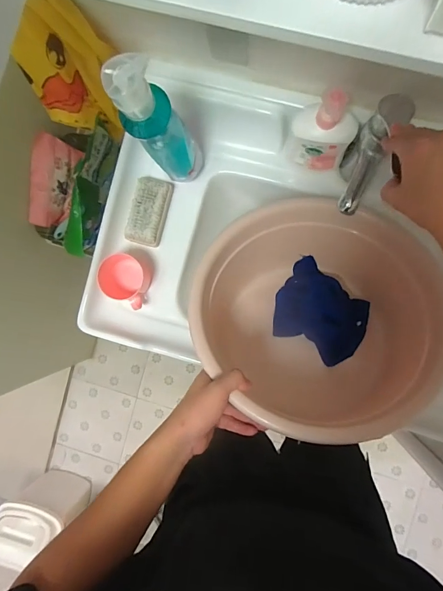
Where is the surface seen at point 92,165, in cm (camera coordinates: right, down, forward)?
(-24.9, -25.1, 69.1)

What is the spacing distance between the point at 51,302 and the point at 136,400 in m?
0.633

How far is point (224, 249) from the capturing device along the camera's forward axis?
0.534 meters

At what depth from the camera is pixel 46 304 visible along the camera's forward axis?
40.72 inches

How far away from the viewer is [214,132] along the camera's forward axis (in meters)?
0.632

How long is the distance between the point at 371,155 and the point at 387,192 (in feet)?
0.405

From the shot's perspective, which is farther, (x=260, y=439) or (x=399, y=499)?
(x=399, y=499)

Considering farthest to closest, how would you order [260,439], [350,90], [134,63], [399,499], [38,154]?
1. [399,499]
2. [38,154]
3. [260,439]
4. [350,90]
5. [134,63]

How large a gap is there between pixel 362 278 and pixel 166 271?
0.350 metres

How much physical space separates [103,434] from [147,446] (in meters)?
1.268

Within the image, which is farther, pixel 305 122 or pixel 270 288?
pixel 270 288

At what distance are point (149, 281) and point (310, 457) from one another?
41.0 centimetres

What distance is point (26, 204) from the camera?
884 millimetres

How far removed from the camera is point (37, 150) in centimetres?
86.6

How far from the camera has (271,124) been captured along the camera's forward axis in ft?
2.015

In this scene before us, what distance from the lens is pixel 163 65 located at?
0.573 m

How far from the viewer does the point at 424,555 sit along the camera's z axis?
1.297 metres

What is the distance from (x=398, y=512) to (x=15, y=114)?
1.762 meters

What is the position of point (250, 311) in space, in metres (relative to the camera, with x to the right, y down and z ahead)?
(0.051, 0.028, 0.632)

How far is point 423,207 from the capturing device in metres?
0.360

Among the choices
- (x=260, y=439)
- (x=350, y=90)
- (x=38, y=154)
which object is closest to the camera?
(x=350, y=90)

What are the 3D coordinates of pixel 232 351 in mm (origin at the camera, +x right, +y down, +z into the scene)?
(20, 97, 615)

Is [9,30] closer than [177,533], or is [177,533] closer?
[9,30]
